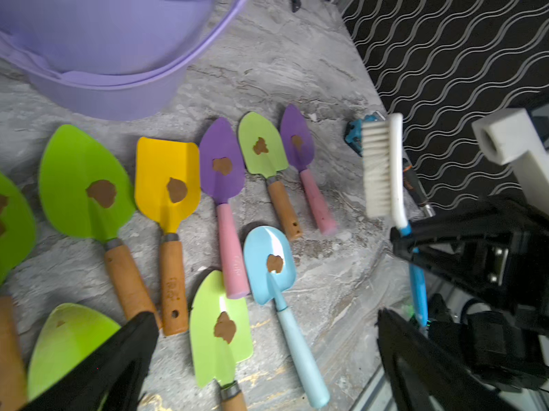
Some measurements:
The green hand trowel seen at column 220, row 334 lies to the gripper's left.
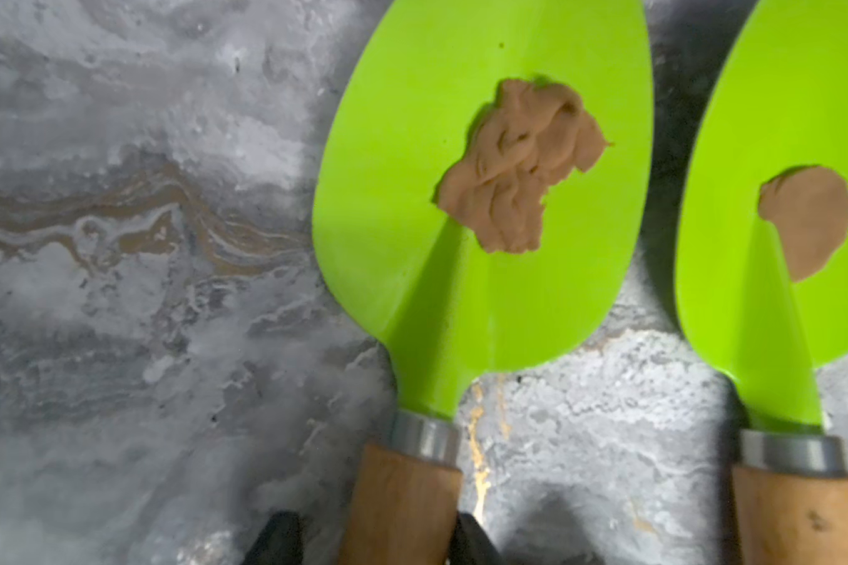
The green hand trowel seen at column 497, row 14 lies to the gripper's right.
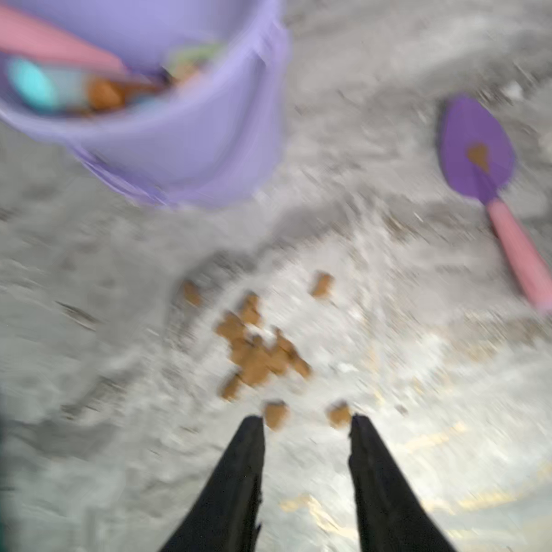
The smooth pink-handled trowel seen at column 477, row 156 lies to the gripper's right.
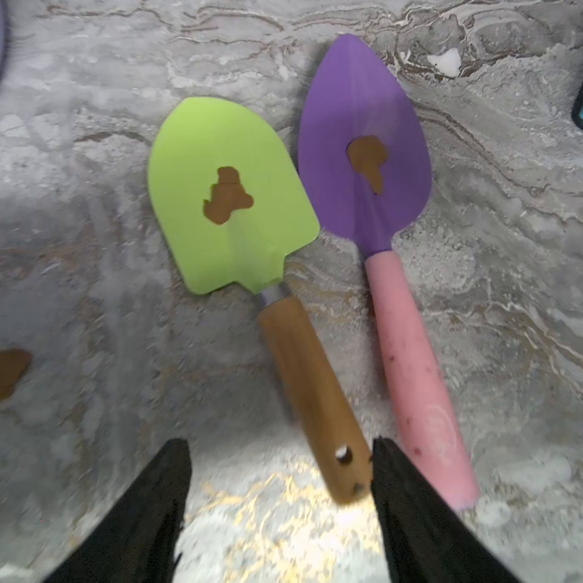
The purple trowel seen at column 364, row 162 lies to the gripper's right.
